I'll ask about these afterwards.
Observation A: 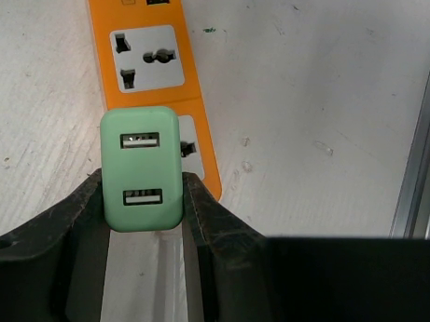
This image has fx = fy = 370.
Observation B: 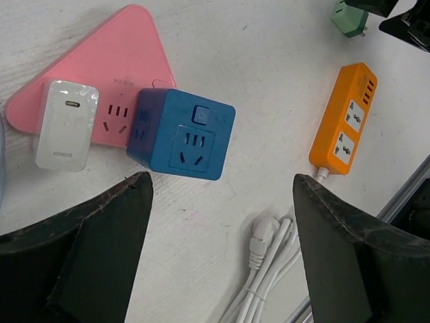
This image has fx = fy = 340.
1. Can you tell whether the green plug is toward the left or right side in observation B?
Right.
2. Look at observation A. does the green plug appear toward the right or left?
Left.
